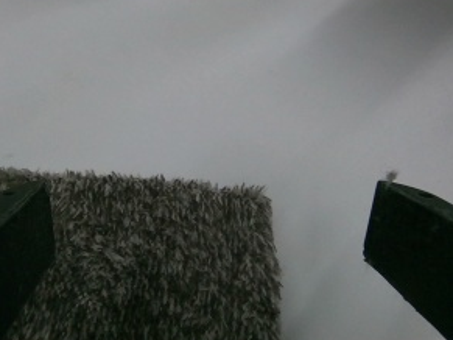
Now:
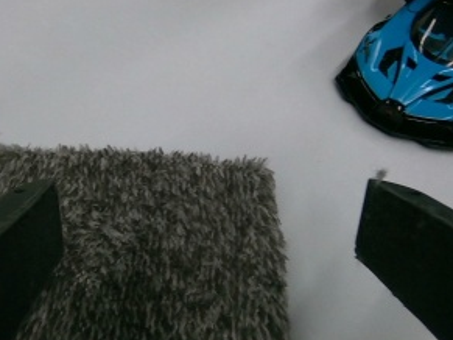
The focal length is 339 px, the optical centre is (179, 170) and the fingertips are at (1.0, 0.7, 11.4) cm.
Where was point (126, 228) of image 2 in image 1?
[127, 252]
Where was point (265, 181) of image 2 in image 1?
[262, 209]
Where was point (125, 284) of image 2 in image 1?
[124, 307]
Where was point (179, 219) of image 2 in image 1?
[178, 244]
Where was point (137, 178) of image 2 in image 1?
[139, 204]
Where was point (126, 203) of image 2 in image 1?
[128, 228]
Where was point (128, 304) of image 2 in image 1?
[126, 327]
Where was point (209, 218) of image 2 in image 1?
[207, 244]
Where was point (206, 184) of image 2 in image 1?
[205, 211]
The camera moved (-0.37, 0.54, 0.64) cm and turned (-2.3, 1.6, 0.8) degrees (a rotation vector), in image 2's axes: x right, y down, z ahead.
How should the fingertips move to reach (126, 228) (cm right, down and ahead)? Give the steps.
In image 1: (127, 252)
Lens distortion: small
Without the rotation = (127, 252) rotated by (2.3, -1.6, -0.8) degrees = (119, 239)
Parallax in y = 239 - 228 = 11 px
Pixels from centre = 239 - 170 = 69 px
Depth = (focal length * move down - pixels from centre * move ahead) / parallax = (339 * 0.54 - 69 * 0.64) / 11 = (183.06 - 44.16) / 11 = 138.9 / 11 = 12.6 cm
Right of the camera = (x - centre x) * depth / focal length = (126 - 179) * 12.6 / 339 = -2.0 cm
Down from the camera = (y - centre y) * depth / focal length = (228 - 170) * 12.6 / 339 = 2.2 cm
From the fingertips = (right, down, depth) - fingertips = (-2.0, 2.2, 12.6) - (1.0, 0.7, 11.4) = (-3.0, 1.5, 1.2) cm
Would the fingertips close on that exact spot? maybe
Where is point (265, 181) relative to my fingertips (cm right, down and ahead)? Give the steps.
In image 1: (262, 209)
Lens distortion: small
Without the rotation = (262, 209) rotated by (2.3, -1.6, -0.8) degrees = (252, 194)
Parallax in x = 252 - 265 = -13 px
Pixels from centre = 252 - 179 = 73 px
Depth = (focal length * move right - pixels from centre * move ahead) / parallax = (339 * (-0.37) - 73 * 0.64) / (-13) = (-125.43 - 46.72) / (-13) = -172.15 / (-13) = 13.2 cm
Right of the camera = (x - centre x) * depth / focal length = (265 - 179) * 13.2 / 339 = 3.3 cm
Down from the camera = (y - centre y) * depth / focal length = (181 - 170) * 13.2 / 339 = 0.4 cm
From the fingertips = (right, down, depth) - fingertips = (3.3, 0.4, 13.2) - (1.0, 0.7, 11.4) = (2.3, -0.3, 1.8) cm
Would the fingertips close on that exact spot? no
